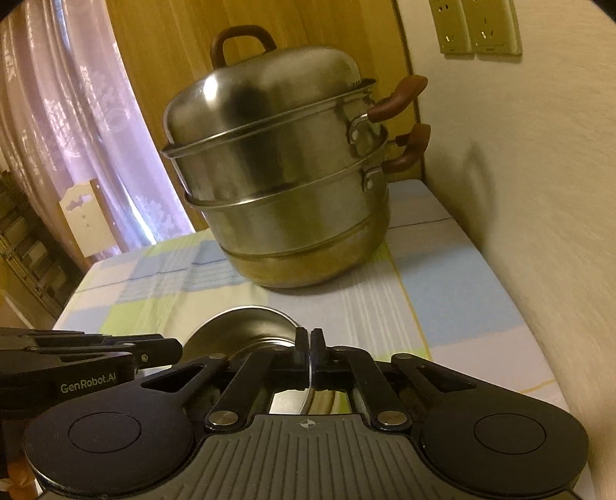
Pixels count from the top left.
Between pixel 362,287 and pixel 437,331, the more distant from the lens is pixel 362,287.
From the lens, pixel 161,426 is about 5cm away.
Comparing how far pixel 431,340 and pixel 442,217 are from the camera, the farther is pixel 442,217.
Pixel 420,204 sits 46cm from the camera.
By my estimate, pixel 86,229 is 124cm from the camera.
